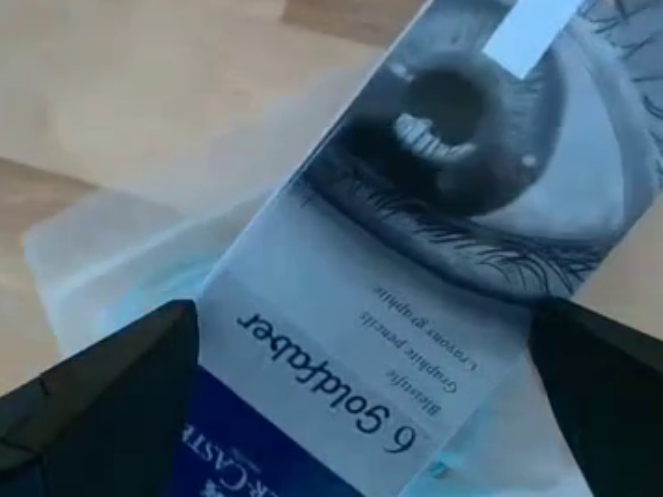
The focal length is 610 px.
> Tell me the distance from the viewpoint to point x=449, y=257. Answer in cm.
10.7
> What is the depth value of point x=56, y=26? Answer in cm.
14.0
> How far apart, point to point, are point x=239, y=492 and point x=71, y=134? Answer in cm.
9.0
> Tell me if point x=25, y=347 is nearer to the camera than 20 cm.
Yes.
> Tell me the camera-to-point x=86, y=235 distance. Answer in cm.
14.5
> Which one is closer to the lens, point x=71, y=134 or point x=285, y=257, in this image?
point x=285, y=257
